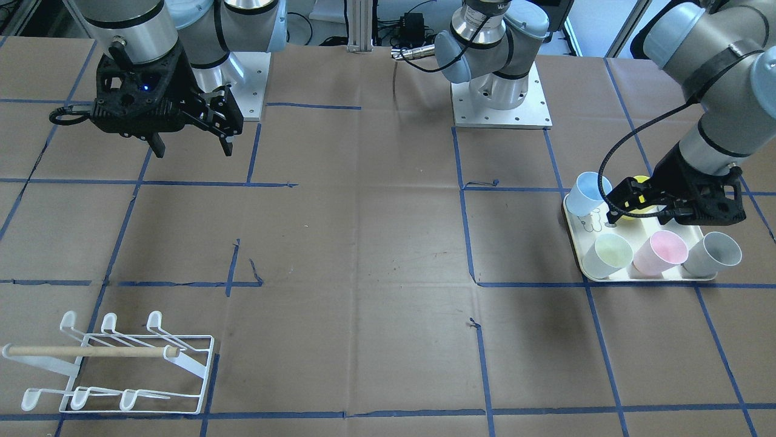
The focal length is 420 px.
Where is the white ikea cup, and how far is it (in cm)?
(610, 253), 84.9 cm
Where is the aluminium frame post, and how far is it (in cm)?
(360, 11), 109.1 cm
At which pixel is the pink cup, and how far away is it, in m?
(664, 249), 0.843 m
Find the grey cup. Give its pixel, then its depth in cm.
(716, 250), 88.7 cm
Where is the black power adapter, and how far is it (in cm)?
(414, 28), 226.9 cm
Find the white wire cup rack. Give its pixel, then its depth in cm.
(112, 371), 74.7 cm
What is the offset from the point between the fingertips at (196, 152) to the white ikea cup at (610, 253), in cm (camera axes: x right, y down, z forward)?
71.5, 16.1, 25.6
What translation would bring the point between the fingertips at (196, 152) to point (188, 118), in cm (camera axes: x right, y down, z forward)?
2.7, -2.9, -7.8
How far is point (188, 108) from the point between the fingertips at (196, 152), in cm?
9.2
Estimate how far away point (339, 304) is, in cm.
82.9
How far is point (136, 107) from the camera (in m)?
0.41
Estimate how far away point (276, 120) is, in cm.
105.0
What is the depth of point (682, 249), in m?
0.84
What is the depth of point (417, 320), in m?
0.82
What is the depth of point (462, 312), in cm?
83.4
